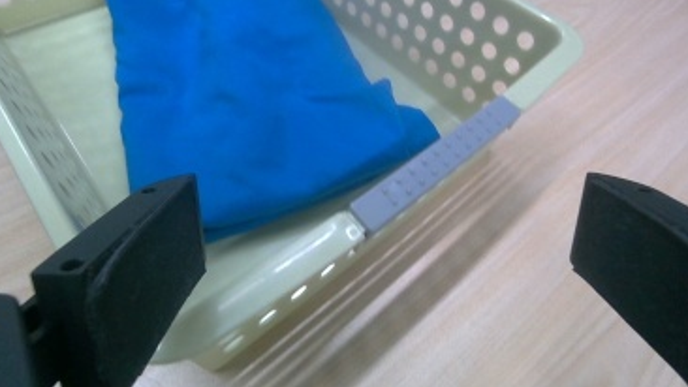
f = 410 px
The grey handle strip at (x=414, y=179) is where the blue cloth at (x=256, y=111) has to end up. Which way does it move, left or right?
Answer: right
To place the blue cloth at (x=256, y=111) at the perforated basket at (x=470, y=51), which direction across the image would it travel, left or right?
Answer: right
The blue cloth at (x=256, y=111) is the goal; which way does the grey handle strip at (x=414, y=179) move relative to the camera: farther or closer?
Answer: farther
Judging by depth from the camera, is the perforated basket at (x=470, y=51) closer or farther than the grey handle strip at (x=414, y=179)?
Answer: farther
